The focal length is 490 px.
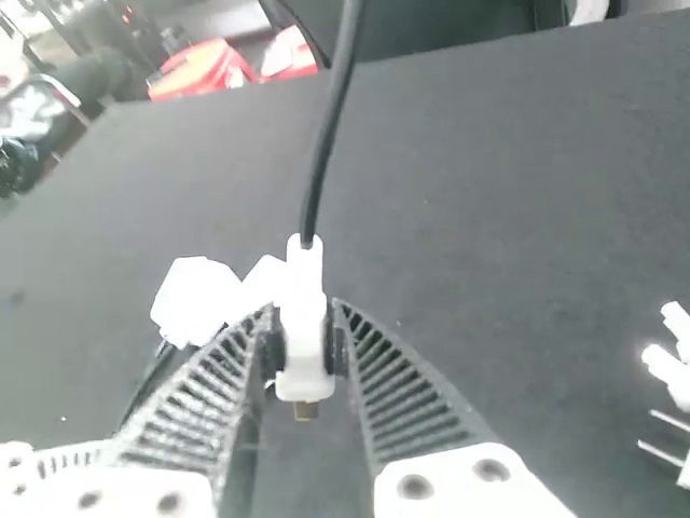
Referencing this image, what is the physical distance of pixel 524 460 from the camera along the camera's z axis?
0.194 meters

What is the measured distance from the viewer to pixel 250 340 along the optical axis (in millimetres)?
110

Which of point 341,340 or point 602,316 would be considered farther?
point 602,316

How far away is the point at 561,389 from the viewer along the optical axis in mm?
205

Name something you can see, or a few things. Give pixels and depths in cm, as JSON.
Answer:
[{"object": "sockets", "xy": [199, 292], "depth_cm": 31.4}, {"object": "white two-prong plug", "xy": [300, 345], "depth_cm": 12.2}]

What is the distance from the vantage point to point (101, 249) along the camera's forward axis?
0.465 meters

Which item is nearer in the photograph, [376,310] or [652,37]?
[376,310]

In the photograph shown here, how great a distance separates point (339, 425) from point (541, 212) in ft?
0.512

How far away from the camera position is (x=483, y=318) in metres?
0.242

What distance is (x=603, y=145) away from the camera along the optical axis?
279 mm

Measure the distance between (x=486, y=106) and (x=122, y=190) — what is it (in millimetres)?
388

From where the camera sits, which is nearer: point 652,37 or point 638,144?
point 638,144

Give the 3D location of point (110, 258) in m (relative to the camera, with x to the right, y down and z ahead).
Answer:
(-0.208, 0.006, 0.447)

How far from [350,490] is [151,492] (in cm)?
16.5

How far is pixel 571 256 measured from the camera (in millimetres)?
243

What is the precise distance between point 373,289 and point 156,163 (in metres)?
0.359

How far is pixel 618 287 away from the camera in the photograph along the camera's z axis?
0.729 ft

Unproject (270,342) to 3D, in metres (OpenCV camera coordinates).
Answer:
(-0.016, 0.022, 0.117)
